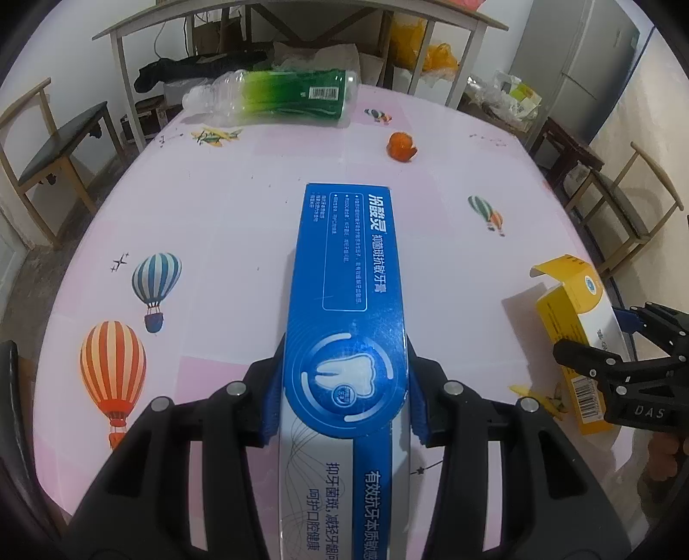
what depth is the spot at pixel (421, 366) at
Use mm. Approx. 90 mm.
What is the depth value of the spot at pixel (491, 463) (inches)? Approx. 4.5 in.
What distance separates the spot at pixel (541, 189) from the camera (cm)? Approx. 30.2 cm.
